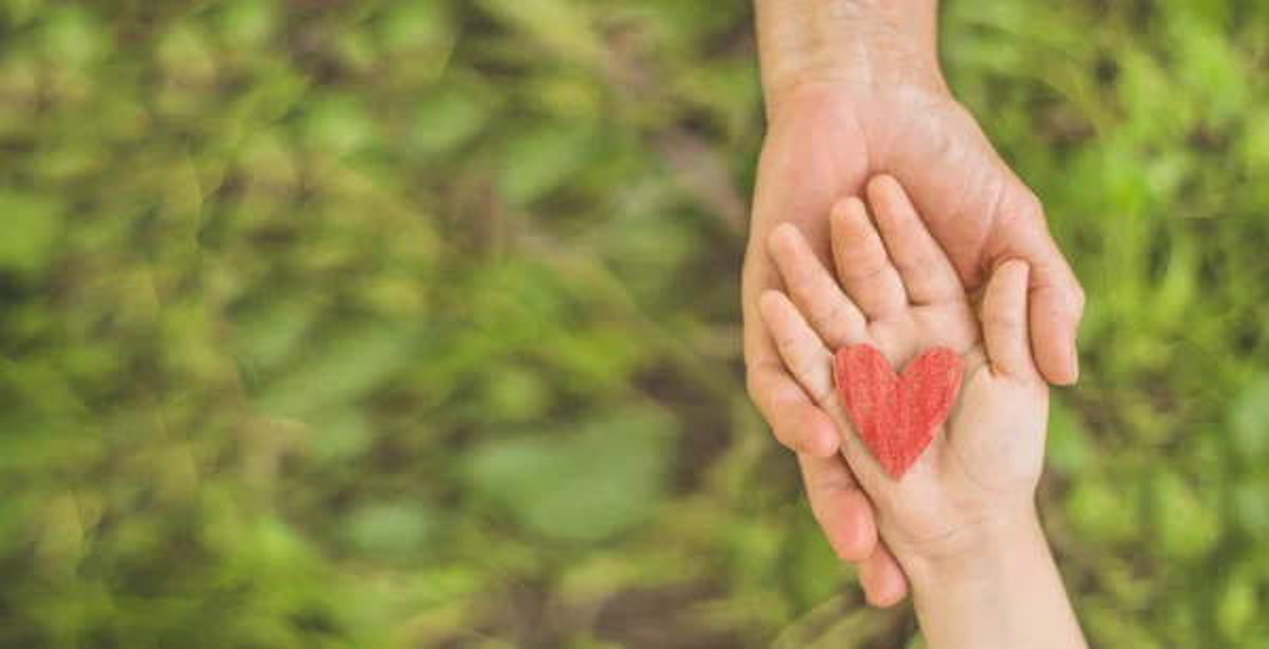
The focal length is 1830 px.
Prompt: What's the camera's distance to the heart shape?
Response: 67.5 centimetres

Prompt: Tell me how far it is between the heart shape @ (897, 400) and the surface at (495, 394).
Response: 19.1 centimetres

Prompt: How far do you reckon the surface at (290, 368) is from the surface at (1187, 409)?
Response: 38.1 centimetres

Prompt: What's the camera's distance to the surface at (1187, 409)?
Response: 77.8 centimetres

